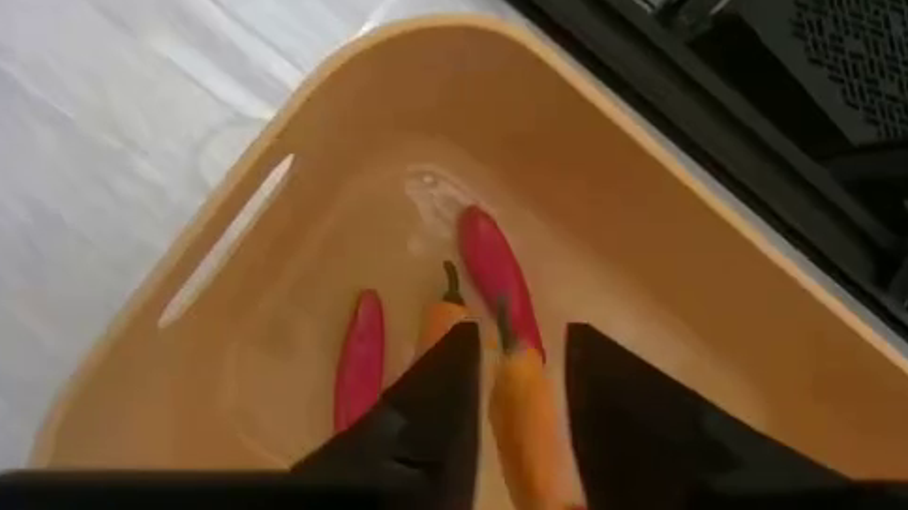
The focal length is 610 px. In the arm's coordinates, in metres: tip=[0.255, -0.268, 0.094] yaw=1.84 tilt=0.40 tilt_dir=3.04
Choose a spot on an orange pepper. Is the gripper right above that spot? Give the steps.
Orange pepper: at (524, 434)
Spot straight below the gripper: (459, 301)
Gap right in the image: about 0.022 m
Gap up in the image: about -0.043 m
Image right, in the arm's axes = (cos(yaw), sin(yaw)) = (cos(1.84), sin(1.84)) = (-0.266, 0.964)
Image up, in the arm's axes = (-sin(yaw), cos(yaw)) = (-0.964, -0.266)
Move = gap right * image right + gap up * image up = 0.022 * (-0.266, 0.964) + (-0.043) * (-0.964, -0.266) = (0.036, 0.033) m
Goal = tip + move = (0.255, -0.268) + (0.036, 0.033) = (0.291, -0.235) m
Distance to move = sqrt(0.036^2 + 0.033^2) = 0.049 m
Lined up (within 0.02 m)? 0.049 >= 0.02, so no
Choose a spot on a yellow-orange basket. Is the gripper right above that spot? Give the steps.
Yellow-orange basket: at (749, 349)
Spot straight below the gripper: (459, 301)
Gap right in the image: about 0.091 m
Gap up in the image: about -0.015 m
Image right, in the arm's axes = (cos(yaw), sin(yaw)) = (cos(1.84), sin(1.84)) = (-0.266, 0.964)
Image up, in the arm's axes = (-sin(yaw), cos(yaw)) = (-0.964, -0.266)
Move = gap right * image right + gap up * image up = 0.091 * (-0.266, 0.964) + (-0.015) * (-0.964, -0.266) = (-0.010, 0.092) m
Goal = tip + move = (0.255, -0.268) + (-0.010, 0.092) = (0.245, -0.176) m
Distance to move = sqrt((-0.010)^2 + 0.092^2) = 0.093 m
Lined up (within 0.02 m)? 0.093 >= 0.02, so no
